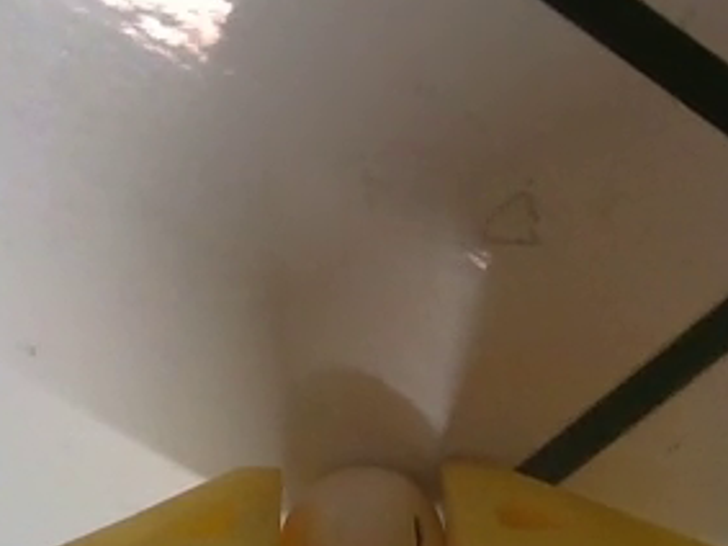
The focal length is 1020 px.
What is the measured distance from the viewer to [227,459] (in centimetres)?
9.9

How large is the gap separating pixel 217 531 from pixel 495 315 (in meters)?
0.027

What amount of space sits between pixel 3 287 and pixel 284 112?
0.033 metres

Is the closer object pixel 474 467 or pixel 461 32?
pixel 461 32

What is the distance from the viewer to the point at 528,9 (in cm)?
6.7

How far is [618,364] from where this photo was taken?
0.275 feet

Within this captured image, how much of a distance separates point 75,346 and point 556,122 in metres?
0.048

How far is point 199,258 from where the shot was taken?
84 mm

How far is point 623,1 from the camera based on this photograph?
0.065m

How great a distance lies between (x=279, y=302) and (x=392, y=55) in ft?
0.083

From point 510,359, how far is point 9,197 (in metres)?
0.044

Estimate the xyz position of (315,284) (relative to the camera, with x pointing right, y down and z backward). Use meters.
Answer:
(-0.004, 0.001, -0.084)

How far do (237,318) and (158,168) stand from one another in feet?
0.051

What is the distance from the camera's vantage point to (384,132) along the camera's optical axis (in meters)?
0.074

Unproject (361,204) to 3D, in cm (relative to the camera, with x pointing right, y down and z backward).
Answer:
(0.0, -0.5, -7.8)

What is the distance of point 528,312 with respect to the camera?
0.082m

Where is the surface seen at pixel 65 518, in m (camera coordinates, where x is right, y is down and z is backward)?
(-0.031, 0.025, -0.109)

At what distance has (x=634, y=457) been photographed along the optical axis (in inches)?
3.54

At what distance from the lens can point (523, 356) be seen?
85mm

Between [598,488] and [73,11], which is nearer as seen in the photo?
[73,11]

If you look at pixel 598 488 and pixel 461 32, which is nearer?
pixel 461 32
